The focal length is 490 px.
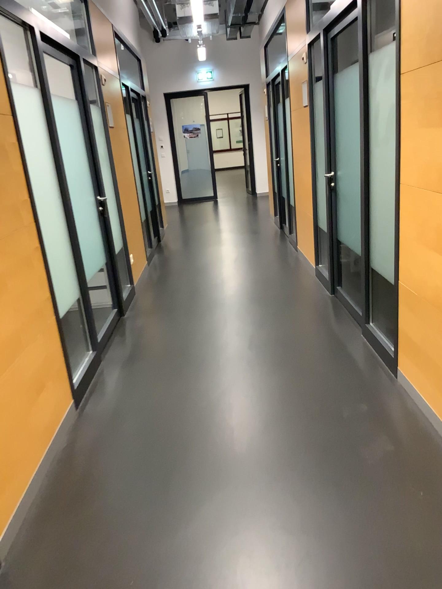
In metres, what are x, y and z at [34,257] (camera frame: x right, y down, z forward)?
(-0.86, -0.14, 2.28)

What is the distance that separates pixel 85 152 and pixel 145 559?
2948 millimetres

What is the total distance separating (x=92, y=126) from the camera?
3.83 meters

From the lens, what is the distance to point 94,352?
3.31 metres

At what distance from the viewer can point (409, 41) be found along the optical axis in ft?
6.57

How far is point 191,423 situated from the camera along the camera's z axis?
2512mm

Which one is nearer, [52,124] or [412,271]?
[412,271]

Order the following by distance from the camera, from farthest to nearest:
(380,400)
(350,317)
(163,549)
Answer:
(350,317)
(380,400)
(163,549)

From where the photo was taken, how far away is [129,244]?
15.9 ft

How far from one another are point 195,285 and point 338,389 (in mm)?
2426

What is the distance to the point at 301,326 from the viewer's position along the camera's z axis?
360 cm

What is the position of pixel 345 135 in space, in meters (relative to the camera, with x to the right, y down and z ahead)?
(0.91, -1.11, 3.57)

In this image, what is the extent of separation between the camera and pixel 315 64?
395 cm

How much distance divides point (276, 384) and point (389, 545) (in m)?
1.22

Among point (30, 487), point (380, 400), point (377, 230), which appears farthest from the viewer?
point (377, 230)

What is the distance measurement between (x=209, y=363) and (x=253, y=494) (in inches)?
50.7

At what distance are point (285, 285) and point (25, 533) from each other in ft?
10.4

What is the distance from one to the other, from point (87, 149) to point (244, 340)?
6.21 ft

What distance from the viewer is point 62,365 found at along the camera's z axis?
2.54m

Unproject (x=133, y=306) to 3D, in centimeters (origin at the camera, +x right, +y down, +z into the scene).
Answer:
(-78, 16, 442)

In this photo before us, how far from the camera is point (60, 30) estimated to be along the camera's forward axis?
315 centimetres

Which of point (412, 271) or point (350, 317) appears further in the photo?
point (350, 317)

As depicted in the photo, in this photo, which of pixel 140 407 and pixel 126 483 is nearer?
pixel 126 483
